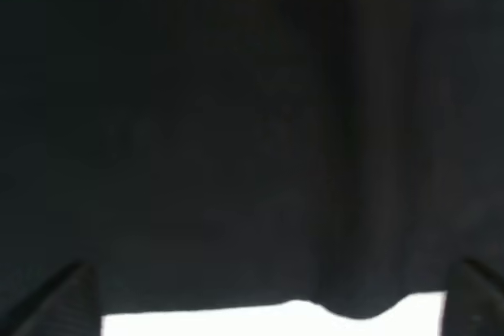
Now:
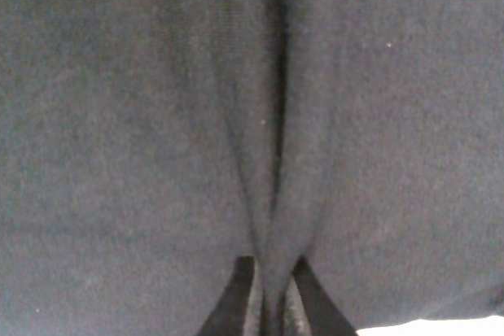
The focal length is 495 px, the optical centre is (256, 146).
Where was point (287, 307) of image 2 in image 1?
on the gripper
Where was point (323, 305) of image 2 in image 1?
on the gripper
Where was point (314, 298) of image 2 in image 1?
on the gripper
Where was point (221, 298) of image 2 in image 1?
on the gripper
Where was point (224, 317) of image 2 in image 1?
on the gripper
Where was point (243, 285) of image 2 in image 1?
on the gripper
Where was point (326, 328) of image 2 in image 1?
on the gripper
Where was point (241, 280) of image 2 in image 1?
on the gripper
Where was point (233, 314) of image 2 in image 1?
on the gripper
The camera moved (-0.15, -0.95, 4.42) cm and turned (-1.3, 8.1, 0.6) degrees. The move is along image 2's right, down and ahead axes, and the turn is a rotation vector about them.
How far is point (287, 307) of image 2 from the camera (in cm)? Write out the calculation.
In image 1: it moves with the camera, so can't triangulate
Estimated depth ≈ 9.7 cm
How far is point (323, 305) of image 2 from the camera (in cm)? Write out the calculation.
In image 1: it moves with the camera, so can't triangulate
Estimated depth ≈ 9.2 cm
